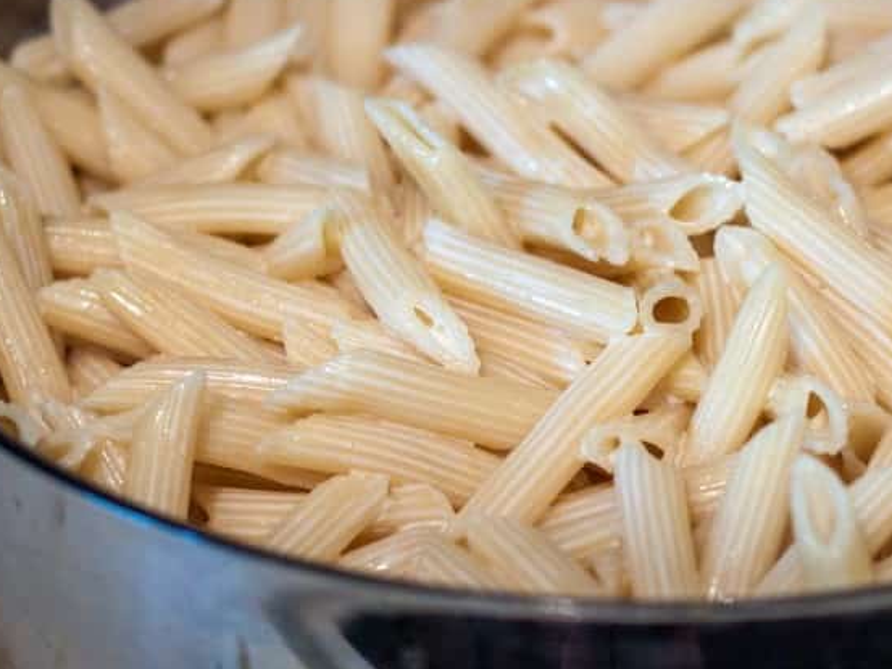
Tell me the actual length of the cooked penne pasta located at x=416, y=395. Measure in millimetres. Around 51mm.
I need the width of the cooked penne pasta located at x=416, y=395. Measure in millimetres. Around 10mm.
